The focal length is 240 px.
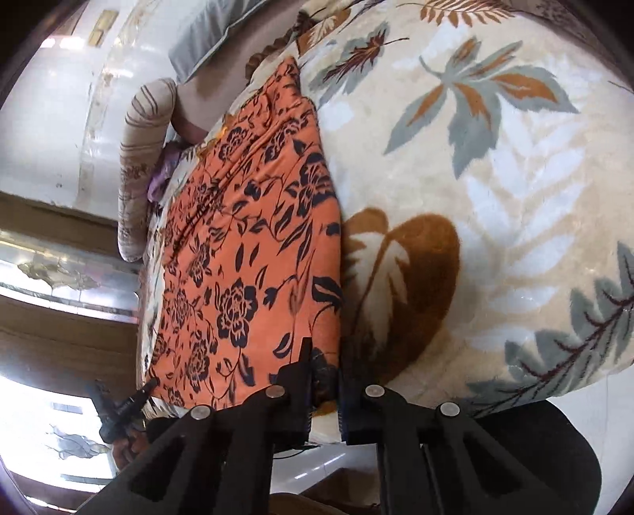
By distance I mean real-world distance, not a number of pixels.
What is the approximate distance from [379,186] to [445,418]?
0.142 meters

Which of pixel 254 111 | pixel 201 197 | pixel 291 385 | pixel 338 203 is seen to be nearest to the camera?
pixel 291 385

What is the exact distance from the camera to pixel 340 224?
6.76 inches

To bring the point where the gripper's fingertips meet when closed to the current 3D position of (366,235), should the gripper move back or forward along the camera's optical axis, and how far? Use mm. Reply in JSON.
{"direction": "forward", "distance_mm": 25}

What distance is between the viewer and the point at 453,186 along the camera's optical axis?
4.66 inches

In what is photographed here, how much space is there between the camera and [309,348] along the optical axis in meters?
0.126

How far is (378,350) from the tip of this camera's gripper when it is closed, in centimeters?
3.3

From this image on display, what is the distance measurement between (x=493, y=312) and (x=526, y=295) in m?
0.020

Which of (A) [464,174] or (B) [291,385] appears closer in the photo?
(B) [291,385]

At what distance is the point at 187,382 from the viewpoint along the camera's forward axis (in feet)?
0.936

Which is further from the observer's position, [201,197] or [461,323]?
[201,197]

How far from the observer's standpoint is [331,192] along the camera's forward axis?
17.7 cm

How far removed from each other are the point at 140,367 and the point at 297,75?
0.918 metres

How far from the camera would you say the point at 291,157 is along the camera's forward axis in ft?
0.736

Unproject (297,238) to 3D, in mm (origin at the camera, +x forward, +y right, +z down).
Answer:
(192, -19, -31)

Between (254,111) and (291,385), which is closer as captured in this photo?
(291,385)

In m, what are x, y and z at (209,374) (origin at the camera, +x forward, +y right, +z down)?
(0.247, -0.131, 0.113)

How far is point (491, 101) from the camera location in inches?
3.91

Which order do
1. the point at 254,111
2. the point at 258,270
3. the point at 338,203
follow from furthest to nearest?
the point at 254,111
the point at 258,270
the point at 338,203

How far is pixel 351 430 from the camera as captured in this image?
6.6cm

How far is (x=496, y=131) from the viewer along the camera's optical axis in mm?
99

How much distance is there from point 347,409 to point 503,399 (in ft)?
0.282

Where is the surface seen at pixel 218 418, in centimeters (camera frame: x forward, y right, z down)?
(6.8, -3.5, 4.8)

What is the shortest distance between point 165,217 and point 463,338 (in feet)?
2.757

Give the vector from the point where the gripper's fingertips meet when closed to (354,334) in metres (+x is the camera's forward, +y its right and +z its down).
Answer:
(0.019, 0.019, -0.001)

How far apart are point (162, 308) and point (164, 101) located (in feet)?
1.814

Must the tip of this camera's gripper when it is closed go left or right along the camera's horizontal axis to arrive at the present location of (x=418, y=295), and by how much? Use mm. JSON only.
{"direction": "right", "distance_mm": 52}
